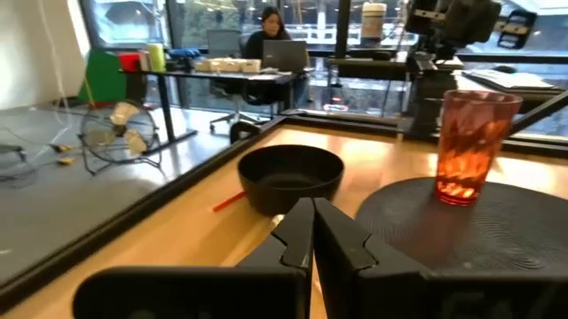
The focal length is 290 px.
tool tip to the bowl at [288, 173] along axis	0.363 m.
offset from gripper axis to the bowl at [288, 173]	Left 0.008 m, then down 0.131 m.
